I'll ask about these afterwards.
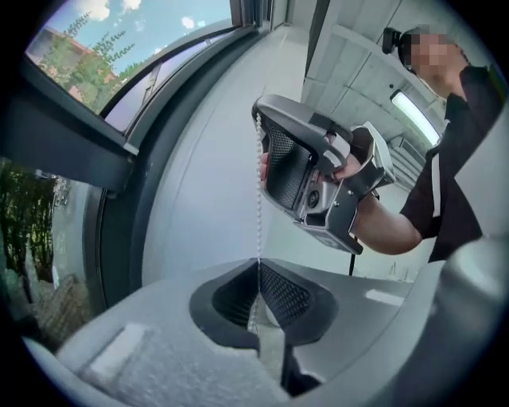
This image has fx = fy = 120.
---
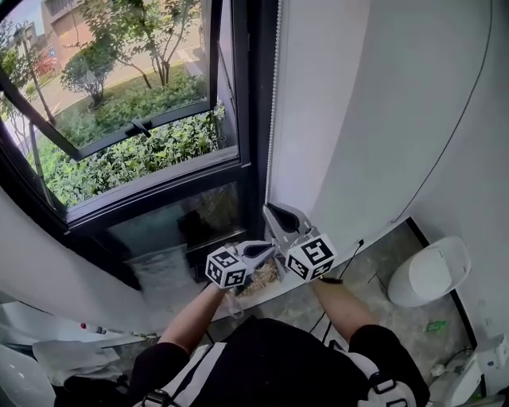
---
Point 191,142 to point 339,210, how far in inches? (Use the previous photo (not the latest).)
10.5 inches
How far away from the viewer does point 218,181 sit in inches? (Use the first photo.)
7.9 inches
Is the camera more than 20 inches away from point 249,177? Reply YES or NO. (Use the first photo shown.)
NO
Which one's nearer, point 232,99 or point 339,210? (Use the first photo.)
point 339,210
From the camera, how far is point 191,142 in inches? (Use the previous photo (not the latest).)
8.4 inches
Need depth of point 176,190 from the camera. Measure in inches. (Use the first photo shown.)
8.0 inches
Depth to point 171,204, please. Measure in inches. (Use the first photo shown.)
7.9 inches
